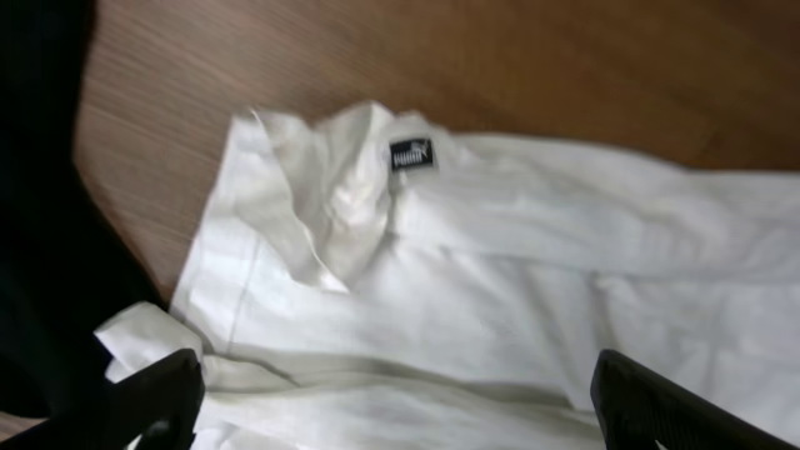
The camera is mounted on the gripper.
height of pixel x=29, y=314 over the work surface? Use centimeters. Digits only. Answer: 3.1
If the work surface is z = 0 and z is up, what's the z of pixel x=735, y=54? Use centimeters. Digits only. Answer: 0.0
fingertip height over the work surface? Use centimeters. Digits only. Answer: 11.5
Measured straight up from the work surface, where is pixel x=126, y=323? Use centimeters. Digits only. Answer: 1.9
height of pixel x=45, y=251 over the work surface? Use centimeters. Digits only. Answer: 2.2
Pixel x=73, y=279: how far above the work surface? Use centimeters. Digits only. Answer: 2.1
